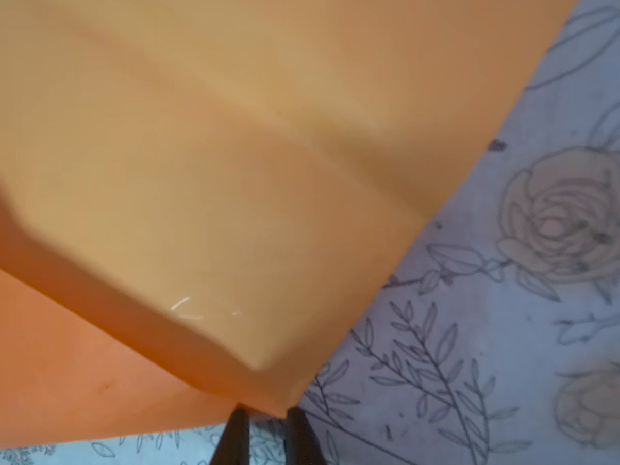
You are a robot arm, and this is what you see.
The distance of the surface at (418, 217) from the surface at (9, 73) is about 11.0 centimetres.
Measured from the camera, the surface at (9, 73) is 8.3 centimetres away.
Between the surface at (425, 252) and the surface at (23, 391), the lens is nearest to the surface at (425, 252).
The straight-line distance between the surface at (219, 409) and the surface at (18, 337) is 6.8 centimetres.
